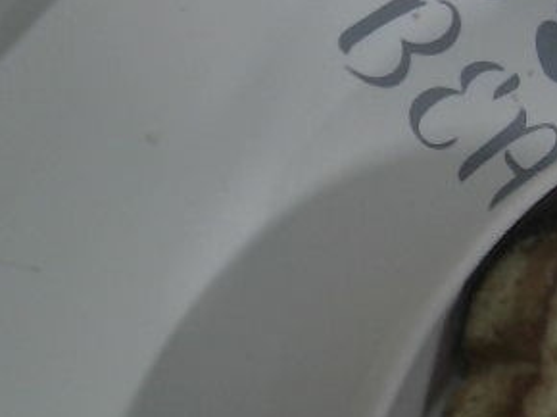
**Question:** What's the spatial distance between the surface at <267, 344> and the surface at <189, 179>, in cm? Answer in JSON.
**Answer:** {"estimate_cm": 3.6}

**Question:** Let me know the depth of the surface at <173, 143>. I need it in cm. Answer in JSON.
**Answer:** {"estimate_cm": 16.6}

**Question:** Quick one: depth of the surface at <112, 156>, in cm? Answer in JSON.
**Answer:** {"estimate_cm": 16.0}

